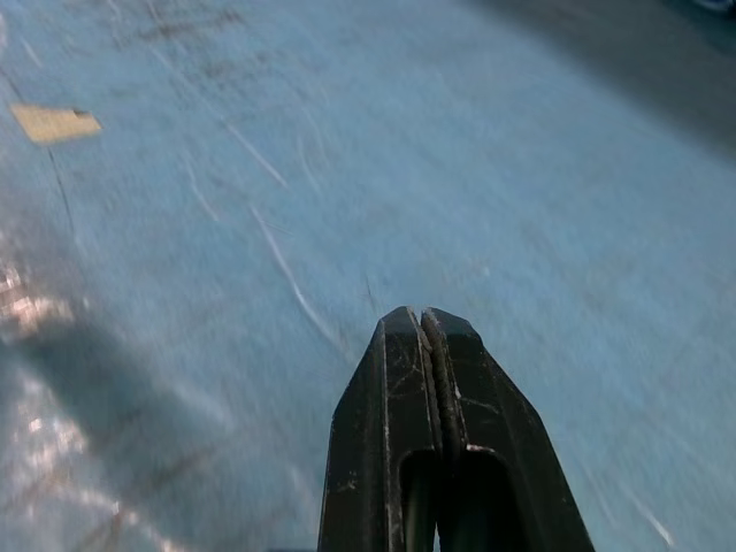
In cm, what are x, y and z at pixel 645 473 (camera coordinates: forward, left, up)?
(13.9, -8.7, -6.0)

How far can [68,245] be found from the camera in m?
0.154

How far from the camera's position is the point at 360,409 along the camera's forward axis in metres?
0.071

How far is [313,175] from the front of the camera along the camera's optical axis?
0.193 metres

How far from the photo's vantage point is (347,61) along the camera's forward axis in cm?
25.5

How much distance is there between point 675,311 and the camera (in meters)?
0.182

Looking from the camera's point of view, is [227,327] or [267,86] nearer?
[227,327]

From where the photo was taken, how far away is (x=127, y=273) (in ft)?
0.495

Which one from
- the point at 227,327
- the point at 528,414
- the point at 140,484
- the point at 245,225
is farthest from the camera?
the point at 245,225

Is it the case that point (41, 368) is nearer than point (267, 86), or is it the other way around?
point (41, 368)

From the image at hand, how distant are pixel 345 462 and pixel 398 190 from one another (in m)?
0.149

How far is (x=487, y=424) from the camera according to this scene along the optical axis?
0.208 feet

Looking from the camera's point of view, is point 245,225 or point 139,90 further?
point 139,90

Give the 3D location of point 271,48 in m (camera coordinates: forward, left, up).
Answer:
(0.250, 0.050, 0.126)

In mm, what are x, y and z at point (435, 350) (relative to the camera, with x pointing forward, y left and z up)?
(80, -13, -13)

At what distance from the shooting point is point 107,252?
15.5 centimetres

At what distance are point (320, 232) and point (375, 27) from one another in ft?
0.592

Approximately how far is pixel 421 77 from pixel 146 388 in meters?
0.216

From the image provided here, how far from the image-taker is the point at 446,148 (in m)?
0.221

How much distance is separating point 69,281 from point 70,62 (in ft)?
0.432

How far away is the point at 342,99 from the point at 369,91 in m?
0.019

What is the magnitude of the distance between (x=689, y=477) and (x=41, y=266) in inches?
8.53

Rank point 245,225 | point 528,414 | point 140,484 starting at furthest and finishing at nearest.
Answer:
point 245,225
point 140,484
point 528,414
